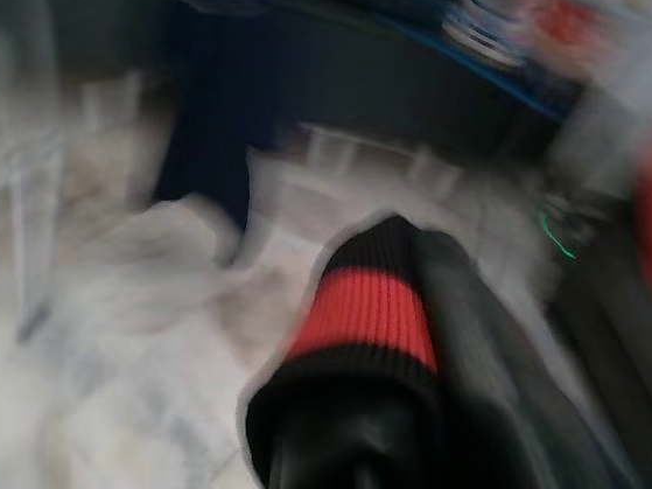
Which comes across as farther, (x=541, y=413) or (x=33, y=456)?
(x=33, y=456)

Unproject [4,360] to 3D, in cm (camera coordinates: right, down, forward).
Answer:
(-59.6, 21.4, 86.3)

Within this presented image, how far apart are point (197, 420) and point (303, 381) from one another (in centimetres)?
89.4

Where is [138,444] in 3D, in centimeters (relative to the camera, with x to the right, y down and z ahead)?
(-33.5, 35.7, 83.8)

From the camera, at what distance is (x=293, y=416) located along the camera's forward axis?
9.1 cm

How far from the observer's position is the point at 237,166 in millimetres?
882

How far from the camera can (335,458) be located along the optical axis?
78 mm

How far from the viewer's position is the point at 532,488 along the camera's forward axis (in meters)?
0.072

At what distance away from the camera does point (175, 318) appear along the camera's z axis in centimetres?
102.5

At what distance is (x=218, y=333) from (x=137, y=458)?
29.2 cm

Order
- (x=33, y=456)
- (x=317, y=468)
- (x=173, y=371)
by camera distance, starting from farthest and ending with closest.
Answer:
(x=173, y=371) → (x=33, y=456) → (x=317, y=468)

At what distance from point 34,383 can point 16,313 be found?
16.0 centimetres

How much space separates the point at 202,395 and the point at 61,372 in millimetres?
264

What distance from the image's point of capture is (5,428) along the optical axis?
79.7 cm

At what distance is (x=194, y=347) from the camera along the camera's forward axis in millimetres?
991

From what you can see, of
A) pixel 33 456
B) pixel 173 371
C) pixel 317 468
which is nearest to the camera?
pixel 317 468

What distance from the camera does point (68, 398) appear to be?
854 millimetres

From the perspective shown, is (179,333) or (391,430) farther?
(179,333)

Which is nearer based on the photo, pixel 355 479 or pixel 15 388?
pixel 355 479

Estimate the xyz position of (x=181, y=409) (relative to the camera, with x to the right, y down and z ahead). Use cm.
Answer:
(-27.7, 31.5, 90.0)

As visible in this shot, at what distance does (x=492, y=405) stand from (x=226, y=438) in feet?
2.956

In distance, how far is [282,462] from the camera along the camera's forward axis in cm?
8.5
